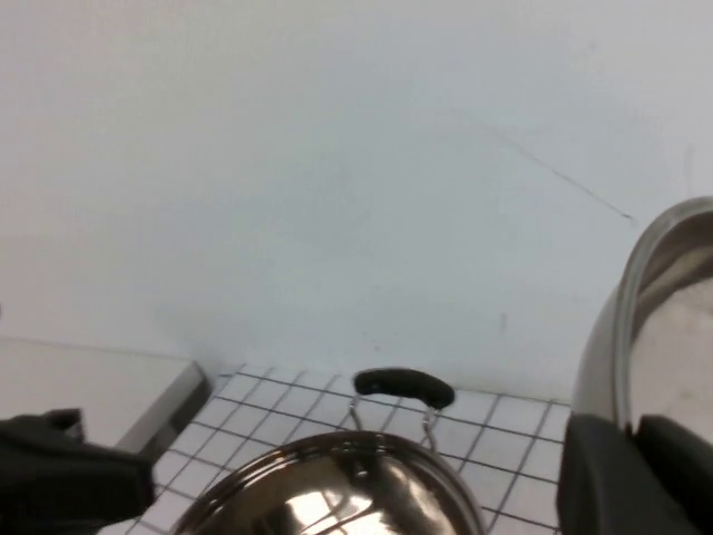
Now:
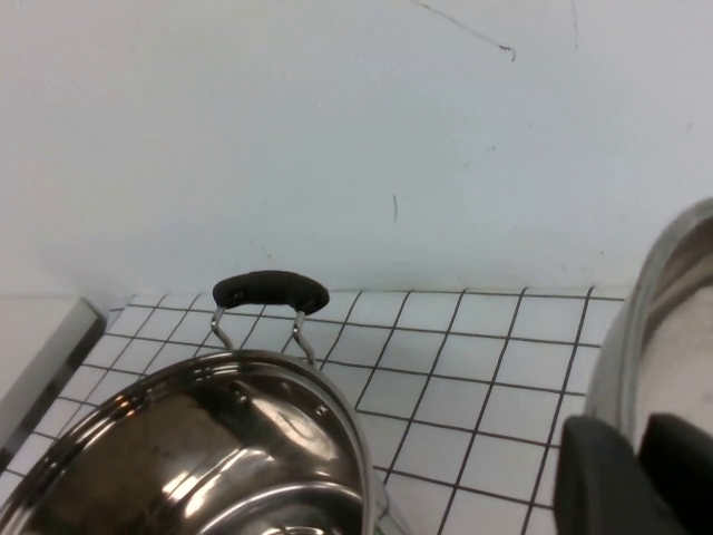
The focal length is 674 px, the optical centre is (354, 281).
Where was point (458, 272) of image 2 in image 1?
[548, 383]
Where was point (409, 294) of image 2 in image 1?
[501, 397]
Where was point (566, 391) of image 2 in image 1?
hidden
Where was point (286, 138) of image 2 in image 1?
[415, 253]
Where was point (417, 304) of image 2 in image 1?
[508, 407]
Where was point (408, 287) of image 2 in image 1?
[500, 390]
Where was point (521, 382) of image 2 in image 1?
hidden
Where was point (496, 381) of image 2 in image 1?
hidden
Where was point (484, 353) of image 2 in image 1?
hidden
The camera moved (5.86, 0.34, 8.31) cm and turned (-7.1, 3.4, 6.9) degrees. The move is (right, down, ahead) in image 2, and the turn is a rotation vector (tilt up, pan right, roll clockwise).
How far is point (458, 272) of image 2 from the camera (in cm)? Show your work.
Match in image 1: (548, 383)
Lens distortion: small
Without the rotation = (548, 383) rotated by (7.1, -3.4, -6.9) degrees = (509, 277)
Disparity in x = 509 - 458 = 51 px
Pixels from centre = 509 - 354 = 155 px
Depth = (focal length * move right - pixels from centre * move ahead) / disparity = (674 * 5.86 - 155 * 8.31) / 51 = (3949.64 - 1288.05) / 51 = 2661.59 / 51 = 52.2 cm
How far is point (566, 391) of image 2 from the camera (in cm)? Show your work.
Match in image 1: hidden, so can't triangulate
Estimated depth: about 44.7 cm
